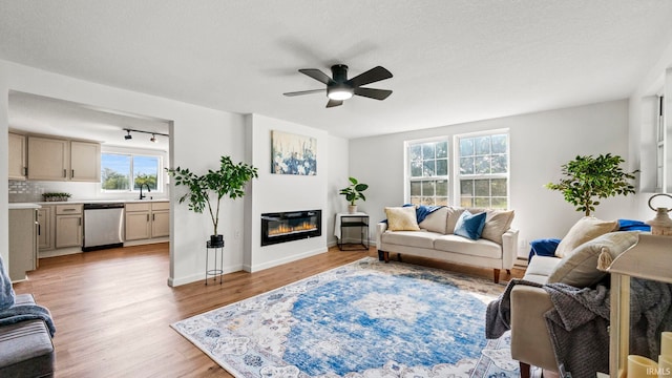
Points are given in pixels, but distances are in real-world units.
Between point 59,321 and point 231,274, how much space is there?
1.78 meters

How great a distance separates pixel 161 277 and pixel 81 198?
3.88 meters

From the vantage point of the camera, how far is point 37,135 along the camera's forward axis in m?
5.25

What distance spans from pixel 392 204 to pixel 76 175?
6.41 meters

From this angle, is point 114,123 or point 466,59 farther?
point 114,123

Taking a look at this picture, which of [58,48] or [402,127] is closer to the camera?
[58,48]

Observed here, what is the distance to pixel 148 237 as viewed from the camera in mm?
6375

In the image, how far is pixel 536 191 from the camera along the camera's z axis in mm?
4266

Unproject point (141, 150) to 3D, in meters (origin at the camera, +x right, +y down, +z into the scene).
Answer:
(-4.81, -0.95, 7.02)

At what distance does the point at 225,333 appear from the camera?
2.38 meters

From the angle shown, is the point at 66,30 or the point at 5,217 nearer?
the point at 66,30

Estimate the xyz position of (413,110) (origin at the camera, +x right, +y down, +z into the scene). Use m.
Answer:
(1.11, -1.12, 4.07)

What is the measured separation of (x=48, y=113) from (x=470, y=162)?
6495mm

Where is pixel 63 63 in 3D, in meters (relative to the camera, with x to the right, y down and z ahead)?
(-2.41, -1.11, 2.52)

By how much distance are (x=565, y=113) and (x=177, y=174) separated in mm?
5339

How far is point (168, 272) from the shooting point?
13.8ft

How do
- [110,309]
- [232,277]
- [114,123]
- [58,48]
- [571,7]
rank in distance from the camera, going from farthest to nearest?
[114,123] > [232,277] > [110,309] > [58,48] > [571,7]

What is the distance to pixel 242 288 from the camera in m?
3.46

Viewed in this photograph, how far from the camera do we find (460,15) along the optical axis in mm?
1822

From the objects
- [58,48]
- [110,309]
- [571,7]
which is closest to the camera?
[571,7]

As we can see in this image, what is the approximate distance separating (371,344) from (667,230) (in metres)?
1.84

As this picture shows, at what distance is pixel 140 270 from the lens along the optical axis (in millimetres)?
4277

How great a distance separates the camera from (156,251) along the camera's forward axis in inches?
220
